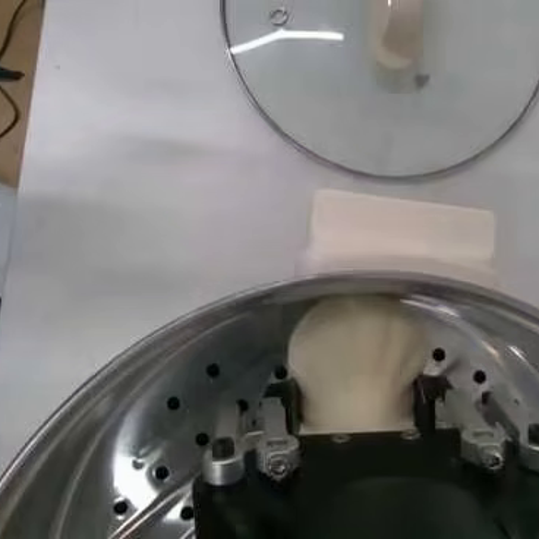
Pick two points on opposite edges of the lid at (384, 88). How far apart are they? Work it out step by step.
Actual size ≈ 23.9 cm
Endpoints: (246, 88), (538, 88)
Size in pixels = 538 − 246 = 292 px
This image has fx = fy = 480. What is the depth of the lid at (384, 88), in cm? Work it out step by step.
Depth = focal length × actual size ÷ size in pixels = 480 × 23.9 ÷ 292 = 39.3 cm
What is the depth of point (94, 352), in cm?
36.5
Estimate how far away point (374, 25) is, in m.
0.37
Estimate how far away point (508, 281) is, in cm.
39.8
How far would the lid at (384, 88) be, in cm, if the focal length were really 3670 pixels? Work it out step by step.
Depth = focal length × actual size ÷ size in pixels = 3670 × 23.9 ÷ 292 = 300.4 cm
